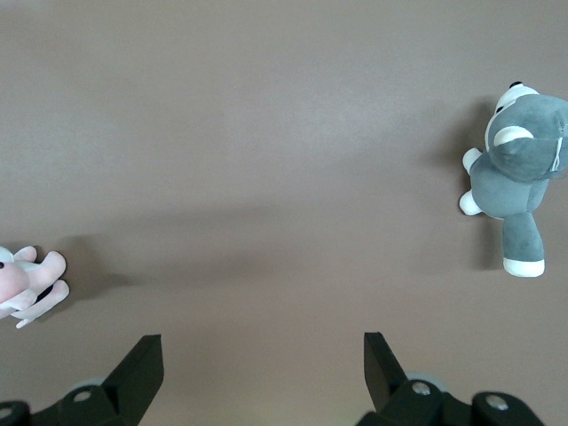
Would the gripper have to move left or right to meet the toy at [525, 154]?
right
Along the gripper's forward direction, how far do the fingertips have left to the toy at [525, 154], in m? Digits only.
0.280
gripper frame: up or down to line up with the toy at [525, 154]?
up
